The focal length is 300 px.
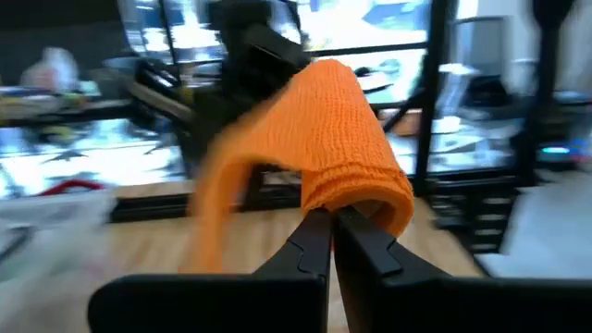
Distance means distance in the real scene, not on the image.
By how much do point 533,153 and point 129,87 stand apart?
713 millimetres

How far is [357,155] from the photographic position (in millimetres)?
108

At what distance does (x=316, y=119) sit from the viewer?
132mm

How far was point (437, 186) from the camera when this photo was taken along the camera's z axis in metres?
0.64

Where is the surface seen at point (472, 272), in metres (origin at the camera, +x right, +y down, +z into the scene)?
(0.265, 0.157, 0.452)

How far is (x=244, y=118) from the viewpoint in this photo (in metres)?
0.26

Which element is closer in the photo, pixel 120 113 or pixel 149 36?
pixel 120 113

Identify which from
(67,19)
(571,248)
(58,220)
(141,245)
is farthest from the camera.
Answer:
(67,19)

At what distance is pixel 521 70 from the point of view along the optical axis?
6.909ft

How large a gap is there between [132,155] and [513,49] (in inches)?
139.04

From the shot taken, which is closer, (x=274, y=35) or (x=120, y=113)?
(x=274, y=35)

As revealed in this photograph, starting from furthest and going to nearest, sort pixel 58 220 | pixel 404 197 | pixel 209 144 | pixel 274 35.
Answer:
pixel 58 220 → pixel 274 35 → pixel 209 144 → pixel 404 197

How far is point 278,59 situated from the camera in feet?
0.79

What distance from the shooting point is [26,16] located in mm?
2732

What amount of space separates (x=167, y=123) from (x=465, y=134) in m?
2.50

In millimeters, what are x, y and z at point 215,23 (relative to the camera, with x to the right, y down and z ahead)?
(-79, -138, 282)

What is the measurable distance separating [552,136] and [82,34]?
3632 millimetres

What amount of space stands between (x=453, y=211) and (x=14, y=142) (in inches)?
149.18

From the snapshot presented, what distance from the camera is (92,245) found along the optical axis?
1.413 feet

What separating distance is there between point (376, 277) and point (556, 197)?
2260 millimetres

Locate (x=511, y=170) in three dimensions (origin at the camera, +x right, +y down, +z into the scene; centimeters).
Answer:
(46.2, 0.2, 64.3)

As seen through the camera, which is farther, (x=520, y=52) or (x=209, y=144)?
(x=520, y=52)

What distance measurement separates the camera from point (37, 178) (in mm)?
2831
